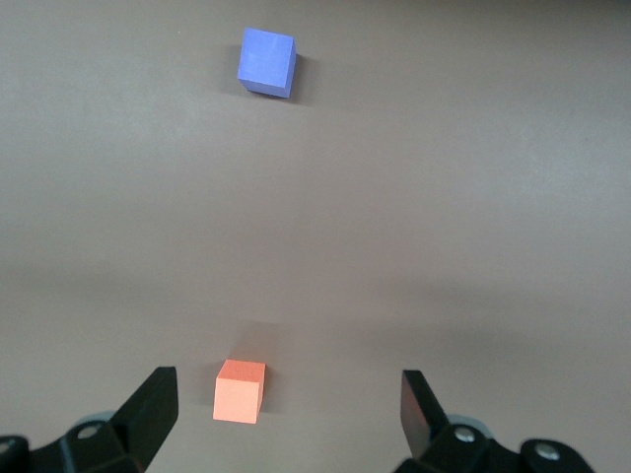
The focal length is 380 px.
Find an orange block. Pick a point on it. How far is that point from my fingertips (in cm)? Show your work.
Where the fingertips would meet: pixel (292, 376), depth ≈ 16.4 cm
Orange block: pixel (240, 378), depth ≈ 53.2 cm
Forward = object depth - fingertip depth = 53.2 - 16.4 = 36.8 cm
Right of the fingertips ≈ -9.8 cm
Down from the fingertips ≈ 13.7 cm
Total distance = √(forward² + right² + down²) = √(36.8² + (-9.8)² + 13.7²) = 40.5 cm
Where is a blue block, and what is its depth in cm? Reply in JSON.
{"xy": [268, 53], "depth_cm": 45.8}
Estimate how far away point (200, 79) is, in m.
0.515
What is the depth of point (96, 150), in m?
0.529
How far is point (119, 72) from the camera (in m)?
0.513
